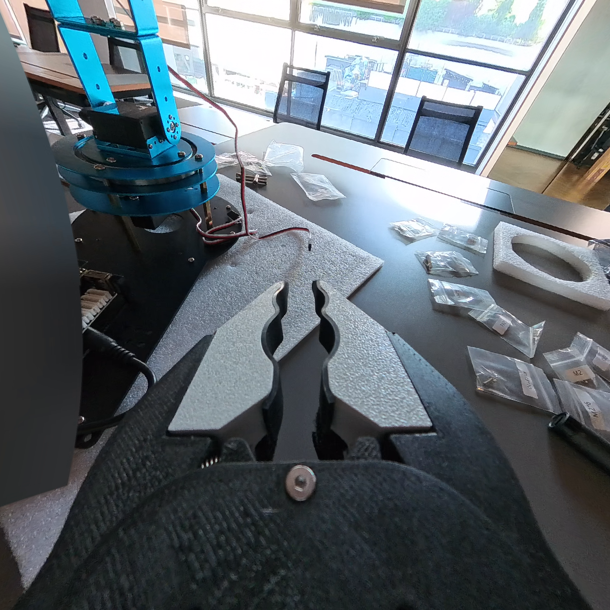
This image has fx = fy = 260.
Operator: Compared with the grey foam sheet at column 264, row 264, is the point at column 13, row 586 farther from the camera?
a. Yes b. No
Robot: b
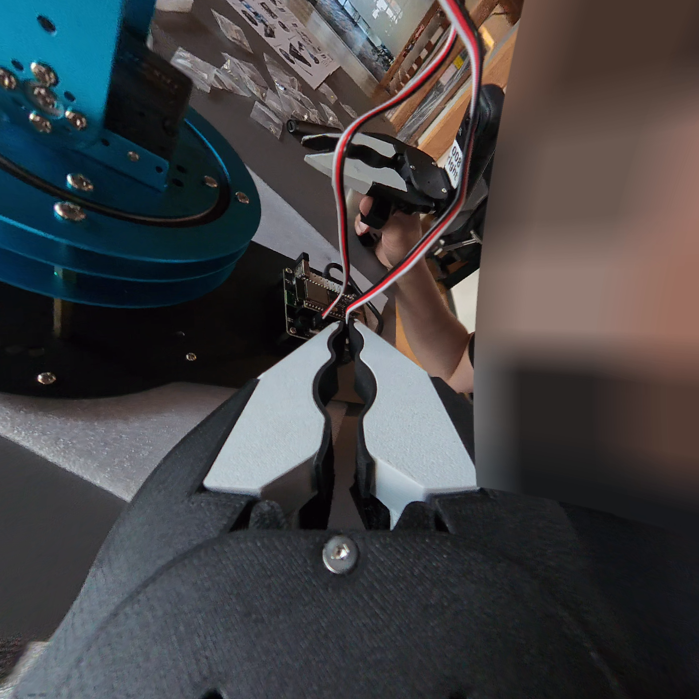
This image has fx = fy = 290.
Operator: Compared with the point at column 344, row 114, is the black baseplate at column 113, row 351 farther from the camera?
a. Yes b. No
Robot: b
